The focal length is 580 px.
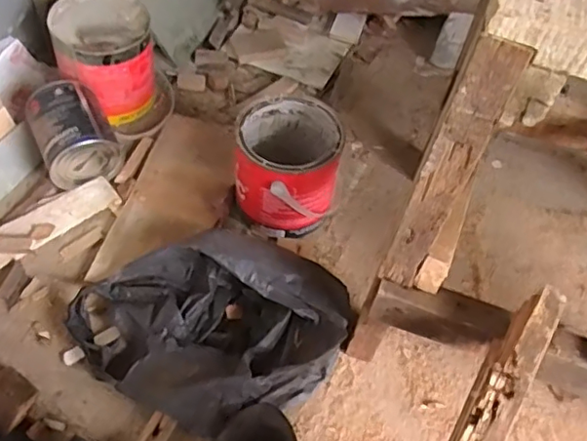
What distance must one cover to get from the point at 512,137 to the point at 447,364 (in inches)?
18.11

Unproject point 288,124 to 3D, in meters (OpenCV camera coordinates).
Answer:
(-0.008, -0.145, 0.881)

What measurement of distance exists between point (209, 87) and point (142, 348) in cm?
52.2

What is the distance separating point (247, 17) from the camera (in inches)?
45.85

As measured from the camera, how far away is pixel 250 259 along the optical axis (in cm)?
72.6

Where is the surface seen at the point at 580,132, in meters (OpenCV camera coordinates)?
(0.421, -0.129, 0.853)

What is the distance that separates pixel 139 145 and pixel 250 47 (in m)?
0.33

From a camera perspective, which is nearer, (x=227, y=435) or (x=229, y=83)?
(x=227, y=435)

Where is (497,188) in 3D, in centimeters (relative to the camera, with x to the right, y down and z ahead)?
(33.9, -5.3, 96.6)

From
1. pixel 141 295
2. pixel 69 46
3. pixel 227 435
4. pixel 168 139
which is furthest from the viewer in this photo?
pixel 168 139

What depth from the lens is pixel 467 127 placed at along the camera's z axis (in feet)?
1.48

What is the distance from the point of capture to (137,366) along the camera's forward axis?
69.6cm

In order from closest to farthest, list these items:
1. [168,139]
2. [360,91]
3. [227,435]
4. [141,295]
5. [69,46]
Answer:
[227,435] < [141,295] < [69,46] < [168,139] < [360,91]

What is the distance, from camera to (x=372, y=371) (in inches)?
30.26

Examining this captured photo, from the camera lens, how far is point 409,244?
0.57 m

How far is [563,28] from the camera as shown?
37.7 cm

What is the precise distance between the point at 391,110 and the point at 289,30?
26.8 cm

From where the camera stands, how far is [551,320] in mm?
539

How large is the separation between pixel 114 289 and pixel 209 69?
48.0 centimetres

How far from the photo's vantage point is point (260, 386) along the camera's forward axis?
2.200 ft

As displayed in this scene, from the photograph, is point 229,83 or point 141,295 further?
point 229,83

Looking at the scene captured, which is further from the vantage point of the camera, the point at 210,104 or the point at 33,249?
the point at 210,104

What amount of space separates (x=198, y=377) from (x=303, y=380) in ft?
0.43
